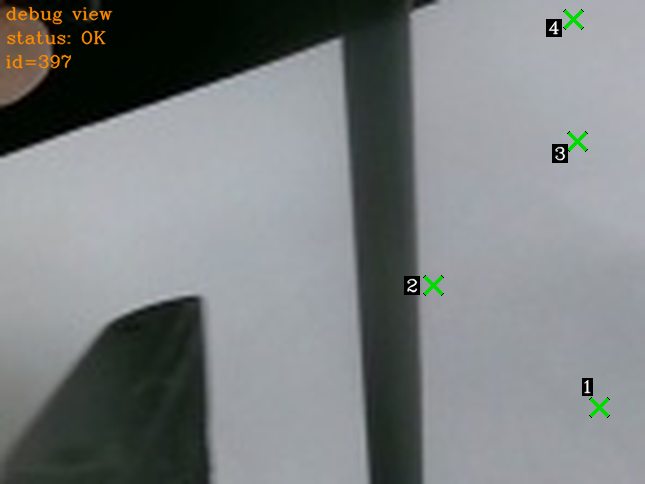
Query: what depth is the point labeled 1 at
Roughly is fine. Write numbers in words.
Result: Ten inches
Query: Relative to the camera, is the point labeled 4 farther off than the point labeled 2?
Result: Yes
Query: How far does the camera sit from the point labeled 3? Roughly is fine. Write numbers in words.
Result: Fifteen inches
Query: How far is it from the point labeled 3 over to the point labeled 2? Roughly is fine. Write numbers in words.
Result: Four inches
